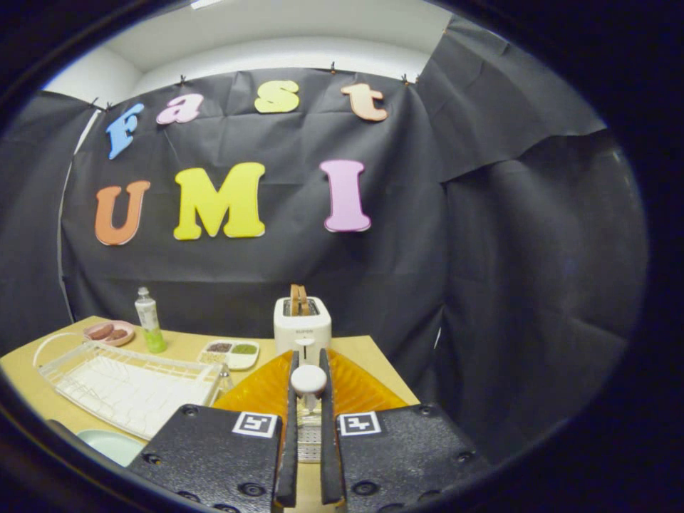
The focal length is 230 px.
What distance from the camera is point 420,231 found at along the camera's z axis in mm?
837

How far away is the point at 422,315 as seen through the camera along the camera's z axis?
840 millimetres

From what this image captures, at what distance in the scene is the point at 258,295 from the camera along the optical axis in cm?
73.9

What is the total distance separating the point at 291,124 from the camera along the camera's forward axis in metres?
0.760

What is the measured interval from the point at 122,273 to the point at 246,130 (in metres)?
0.827

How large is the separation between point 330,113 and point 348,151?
0.233 m

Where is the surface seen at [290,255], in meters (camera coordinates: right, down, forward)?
(-0.174, -0.005, 0.763)

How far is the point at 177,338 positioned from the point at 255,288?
34.2 cm

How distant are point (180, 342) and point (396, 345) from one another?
776mm

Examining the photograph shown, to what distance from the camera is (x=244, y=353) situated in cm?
51.6

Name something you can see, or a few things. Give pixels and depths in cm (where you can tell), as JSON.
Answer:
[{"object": "pale green plate", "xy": [111, 445]}, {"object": "white wire dish rack", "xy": [127, 385]}, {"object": "toaster", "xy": [302, 324], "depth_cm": 42.7}, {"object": "worktop", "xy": [34, 399]}, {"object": "white round-ended spoon", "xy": [308, 380]}, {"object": "orange ribbed basket", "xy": [362, 388]}]

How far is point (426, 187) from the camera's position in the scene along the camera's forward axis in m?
0.841

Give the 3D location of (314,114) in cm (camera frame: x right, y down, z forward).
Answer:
(-8.9, -68.3, 77.6)

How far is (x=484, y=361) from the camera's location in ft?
1.807

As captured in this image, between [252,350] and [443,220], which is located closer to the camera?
[252,350]

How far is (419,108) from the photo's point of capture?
819mm

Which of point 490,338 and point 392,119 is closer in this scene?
point 490,338

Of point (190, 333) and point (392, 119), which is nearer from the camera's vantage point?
point (190, 333)
